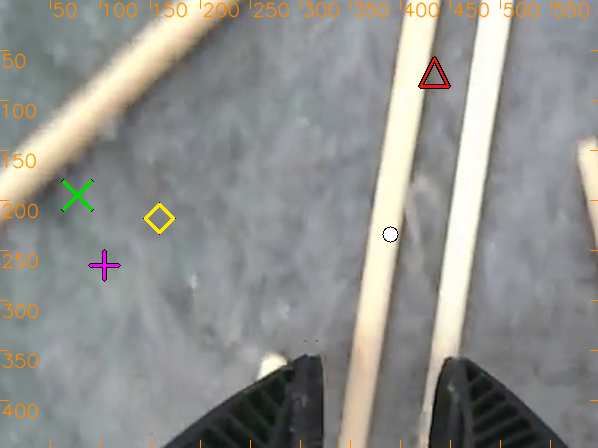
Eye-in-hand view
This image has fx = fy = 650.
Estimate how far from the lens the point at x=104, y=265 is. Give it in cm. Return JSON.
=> {"result_cm": 12.7}
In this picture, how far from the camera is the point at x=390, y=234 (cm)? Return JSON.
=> {"result_cm": 12.2}
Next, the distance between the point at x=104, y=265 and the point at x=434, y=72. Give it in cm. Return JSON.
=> {"result_cm": 7.0}
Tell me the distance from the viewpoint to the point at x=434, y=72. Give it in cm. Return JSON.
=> {"result_cm": 11.9}
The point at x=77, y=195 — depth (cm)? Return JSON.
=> {"result_cm": 12.4}
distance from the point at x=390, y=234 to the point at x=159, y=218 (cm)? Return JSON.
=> {"result_cm": 4.3}
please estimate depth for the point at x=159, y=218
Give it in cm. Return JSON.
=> {"result_cm": 12.5}
